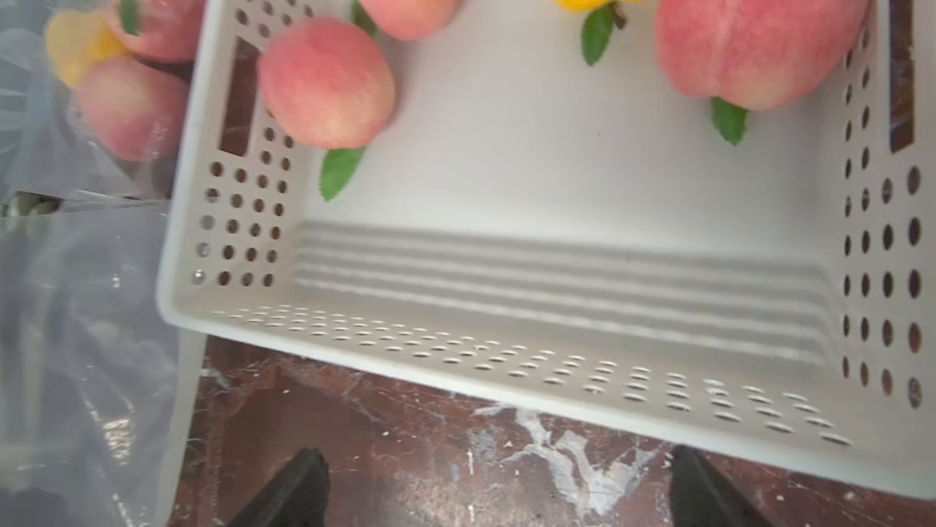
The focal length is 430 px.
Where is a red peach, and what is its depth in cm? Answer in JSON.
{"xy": [326, 87], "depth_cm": 23.6}
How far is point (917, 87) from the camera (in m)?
0.134
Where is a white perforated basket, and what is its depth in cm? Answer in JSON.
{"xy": [552, 255], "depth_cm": 24.0}
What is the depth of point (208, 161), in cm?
25.1
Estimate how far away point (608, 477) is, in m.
0.217
